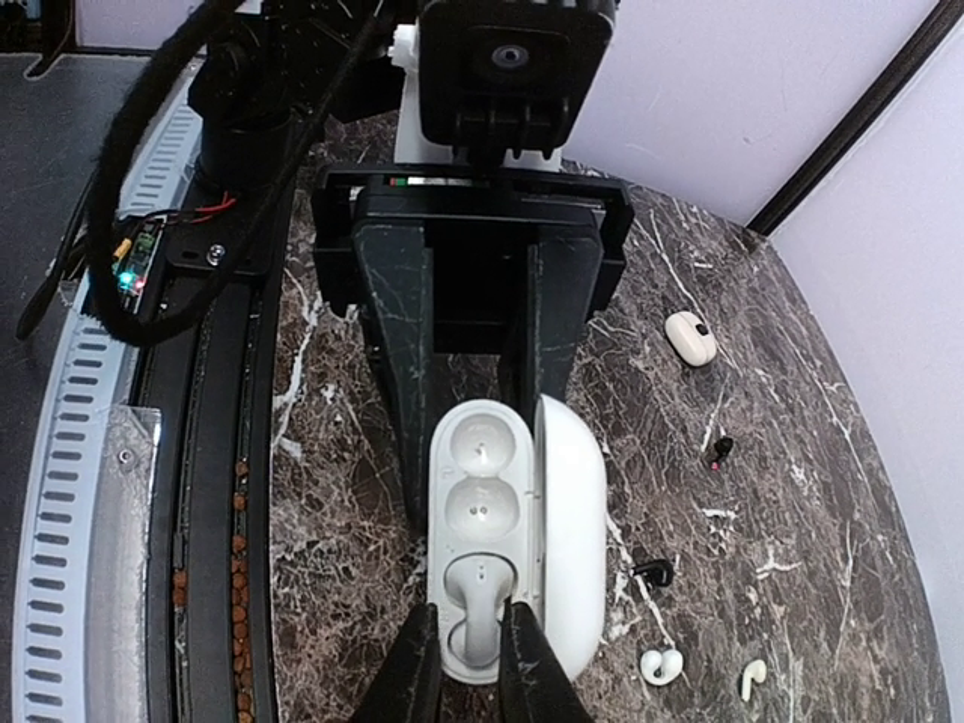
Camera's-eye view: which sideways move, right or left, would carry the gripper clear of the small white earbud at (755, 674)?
left
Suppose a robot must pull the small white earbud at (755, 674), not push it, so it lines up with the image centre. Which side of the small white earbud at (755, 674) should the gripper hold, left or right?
left
